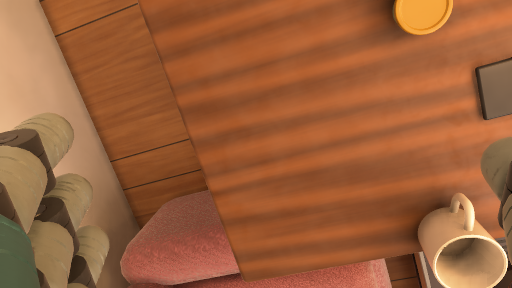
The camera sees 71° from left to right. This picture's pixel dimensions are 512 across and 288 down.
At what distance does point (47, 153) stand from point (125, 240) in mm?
1514

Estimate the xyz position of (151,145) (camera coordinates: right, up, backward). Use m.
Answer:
(-0.447, -0.006, -1.528)

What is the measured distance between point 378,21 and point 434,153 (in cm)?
20.5

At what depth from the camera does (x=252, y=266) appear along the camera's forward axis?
620mm

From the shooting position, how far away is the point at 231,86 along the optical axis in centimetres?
53.3

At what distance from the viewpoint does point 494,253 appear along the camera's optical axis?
19.00 inches

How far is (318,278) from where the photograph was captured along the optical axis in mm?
1022

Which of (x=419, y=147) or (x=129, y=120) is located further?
(x=129, y=120)

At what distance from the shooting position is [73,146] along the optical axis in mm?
1392

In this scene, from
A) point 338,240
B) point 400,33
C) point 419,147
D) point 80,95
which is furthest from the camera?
point 80,95

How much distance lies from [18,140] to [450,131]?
1.690 feet

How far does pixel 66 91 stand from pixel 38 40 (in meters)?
0.21

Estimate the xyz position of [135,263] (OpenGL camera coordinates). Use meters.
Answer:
(-0.384, -0.380, -1.136)

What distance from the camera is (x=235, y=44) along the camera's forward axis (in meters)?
0.51

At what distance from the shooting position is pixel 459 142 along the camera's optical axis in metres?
0.51

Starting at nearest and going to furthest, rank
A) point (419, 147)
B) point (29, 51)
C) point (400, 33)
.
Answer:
point (400, 33), point (419, 147), point (29, 51)

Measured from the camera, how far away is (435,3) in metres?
0.42

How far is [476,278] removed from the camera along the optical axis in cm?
49.3

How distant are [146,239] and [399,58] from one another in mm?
993

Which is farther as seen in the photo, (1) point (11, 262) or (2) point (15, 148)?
(2) point (15, 148)

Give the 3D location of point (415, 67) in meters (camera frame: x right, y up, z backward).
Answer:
(0.217, 0.104, -0.486)

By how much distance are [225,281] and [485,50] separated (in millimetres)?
931

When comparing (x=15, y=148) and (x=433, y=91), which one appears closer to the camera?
(x=15, y=148)
